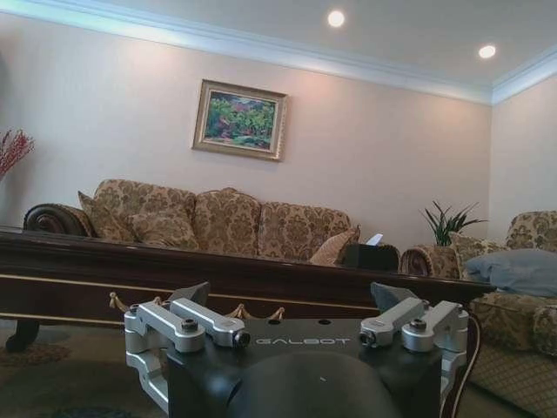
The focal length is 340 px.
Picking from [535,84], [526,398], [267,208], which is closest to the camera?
[526,398]

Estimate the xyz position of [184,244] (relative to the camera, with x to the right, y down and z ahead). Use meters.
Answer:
(-0.638, 0.230, 2.407)

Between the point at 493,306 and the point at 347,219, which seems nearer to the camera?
the point at 493,306

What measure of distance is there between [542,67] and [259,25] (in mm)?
2619

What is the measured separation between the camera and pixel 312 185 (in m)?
3.224

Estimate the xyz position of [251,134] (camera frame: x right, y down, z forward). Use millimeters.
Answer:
(-209, -717, 3167)

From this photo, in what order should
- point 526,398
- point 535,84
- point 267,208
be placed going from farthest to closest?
point 535,84
point 267,208
point 526,398

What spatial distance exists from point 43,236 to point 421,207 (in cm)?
326.1

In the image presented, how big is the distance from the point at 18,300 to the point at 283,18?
2.958m

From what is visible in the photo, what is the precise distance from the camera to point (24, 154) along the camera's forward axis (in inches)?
109.93

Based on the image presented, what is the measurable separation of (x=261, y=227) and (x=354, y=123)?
1.462 m

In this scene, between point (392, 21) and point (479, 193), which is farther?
point (479, 193)

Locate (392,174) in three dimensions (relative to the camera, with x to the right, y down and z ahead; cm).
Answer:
(117.2, -36.8, 337.1)

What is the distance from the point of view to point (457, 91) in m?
3.593

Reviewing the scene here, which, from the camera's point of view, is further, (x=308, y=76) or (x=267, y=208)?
(x=308, y=76)

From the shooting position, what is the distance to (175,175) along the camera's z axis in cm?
302.2

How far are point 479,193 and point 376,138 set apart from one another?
4.091 ft

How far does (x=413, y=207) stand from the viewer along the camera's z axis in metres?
3.366

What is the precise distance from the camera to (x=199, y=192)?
304.0cm

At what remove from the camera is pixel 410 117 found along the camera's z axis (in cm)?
347.3

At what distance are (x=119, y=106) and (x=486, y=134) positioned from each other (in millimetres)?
3679

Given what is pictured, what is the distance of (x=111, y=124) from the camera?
297.6 cm

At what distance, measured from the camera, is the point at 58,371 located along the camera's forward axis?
1.291 metres
